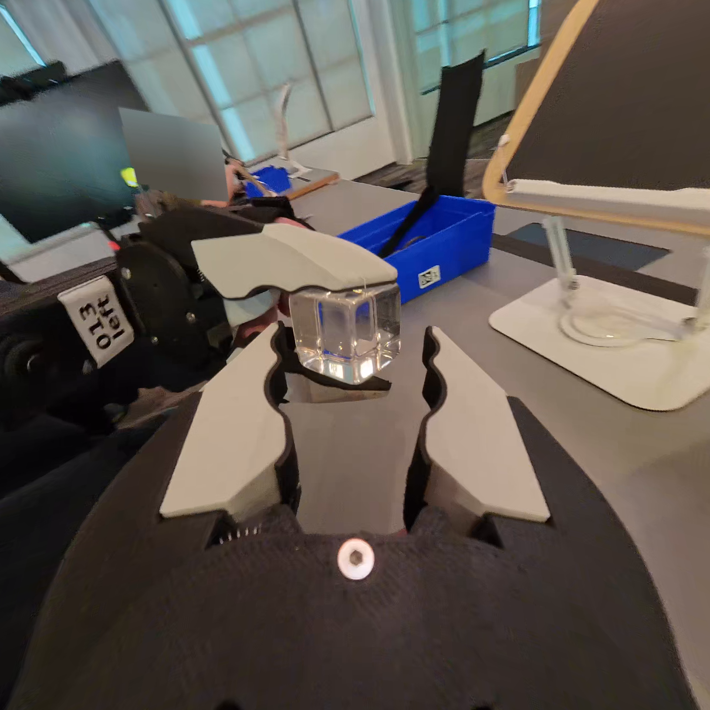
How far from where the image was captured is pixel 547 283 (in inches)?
18.14

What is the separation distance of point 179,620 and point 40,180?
14.146ft

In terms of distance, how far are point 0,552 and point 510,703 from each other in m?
0.31

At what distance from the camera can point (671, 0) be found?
248 mm

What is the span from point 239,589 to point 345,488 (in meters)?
0.29

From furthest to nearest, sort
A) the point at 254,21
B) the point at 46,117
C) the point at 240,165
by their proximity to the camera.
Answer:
1. the point at 254,21
2. the point at 46,117
3. the point at 240,165

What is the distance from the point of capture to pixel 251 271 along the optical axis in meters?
0.13

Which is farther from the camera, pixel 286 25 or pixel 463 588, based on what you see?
pixel 286 25

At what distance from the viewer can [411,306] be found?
53.5 centimetres

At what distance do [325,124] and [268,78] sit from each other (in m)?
0.91

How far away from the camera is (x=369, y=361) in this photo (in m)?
0.13

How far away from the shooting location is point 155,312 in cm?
16.4

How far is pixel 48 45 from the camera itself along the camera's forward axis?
10.225 ft

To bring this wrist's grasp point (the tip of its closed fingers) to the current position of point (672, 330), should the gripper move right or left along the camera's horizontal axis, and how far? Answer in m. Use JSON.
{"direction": "right", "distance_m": 0.349}

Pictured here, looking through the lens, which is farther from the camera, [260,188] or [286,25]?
[286,25]

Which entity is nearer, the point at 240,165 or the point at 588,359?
the point at 588,359

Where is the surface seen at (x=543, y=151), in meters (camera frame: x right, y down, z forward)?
(0.200, -0.215, 0.316)

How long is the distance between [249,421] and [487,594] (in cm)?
6.3

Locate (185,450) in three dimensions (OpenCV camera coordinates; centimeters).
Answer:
(-4.1, 2.3, 7.2)

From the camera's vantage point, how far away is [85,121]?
8.772 ft

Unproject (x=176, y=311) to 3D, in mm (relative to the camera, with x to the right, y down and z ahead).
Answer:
(-94, -23, 157)

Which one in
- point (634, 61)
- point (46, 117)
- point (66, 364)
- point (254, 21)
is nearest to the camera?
point (66, 364)

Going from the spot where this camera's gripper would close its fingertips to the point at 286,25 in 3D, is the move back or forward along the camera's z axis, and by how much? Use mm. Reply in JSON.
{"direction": "forward", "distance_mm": 3708}

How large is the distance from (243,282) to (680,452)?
0.36 m

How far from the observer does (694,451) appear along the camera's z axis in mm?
247

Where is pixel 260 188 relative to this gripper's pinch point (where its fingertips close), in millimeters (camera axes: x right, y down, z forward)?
(-446, -770, 1251)

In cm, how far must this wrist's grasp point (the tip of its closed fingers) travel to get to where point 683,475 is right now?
29.6
